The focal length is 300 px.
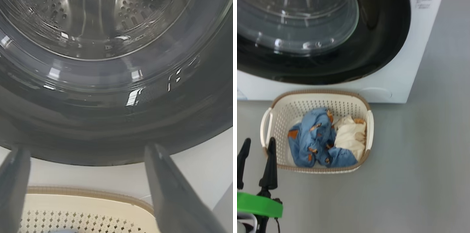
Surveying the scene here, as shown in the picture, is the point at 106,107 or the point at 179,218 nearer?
the point at 179,218

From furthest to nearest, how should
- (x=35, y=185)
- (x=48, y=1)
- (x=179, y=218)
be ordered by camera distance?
(x=35, y=185), (x=48, y=1), (x=179, y=218)

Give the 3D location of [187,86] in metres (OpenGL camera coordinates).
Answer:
(0.087, 0.036, -0.374)

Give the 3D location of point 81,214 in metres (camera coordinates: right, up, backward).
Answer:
(-0.060, -0.168, -0.505)

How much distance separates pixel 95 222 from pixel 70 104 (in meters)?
0.244

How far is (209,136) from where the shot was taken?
392mm

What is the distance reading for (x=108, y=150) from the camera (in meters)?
0.400

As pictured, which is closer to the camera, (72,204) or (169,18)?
(169,18)

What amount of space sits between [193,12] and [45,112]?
21.8cm

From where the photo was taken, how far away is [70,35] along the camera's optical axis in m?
0.387

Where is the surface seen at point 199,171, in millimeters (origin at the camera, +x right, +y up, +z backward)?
(140, -94, -511)

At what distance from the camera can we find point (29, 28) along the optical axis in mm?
367

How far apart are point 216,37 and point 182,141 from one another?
0.444ft

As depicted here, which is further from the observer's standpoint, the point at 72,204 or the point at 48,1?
the point at 72,204

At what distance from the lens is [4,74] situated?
35.3 cm

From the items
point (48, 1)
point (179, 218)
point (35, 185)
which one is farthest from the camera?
point (35, 185)

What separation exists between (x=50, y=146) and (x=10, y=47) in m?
0.137

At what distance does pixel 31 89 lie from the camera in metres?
0.366

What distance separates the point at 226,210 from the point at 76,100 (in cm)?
53.3

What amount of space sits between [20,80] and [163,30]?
0.626 ft

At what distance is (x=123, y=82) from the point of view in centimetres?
39.8

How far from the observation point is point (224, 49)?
1.150 feet

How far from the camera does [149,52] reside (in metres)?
0.395
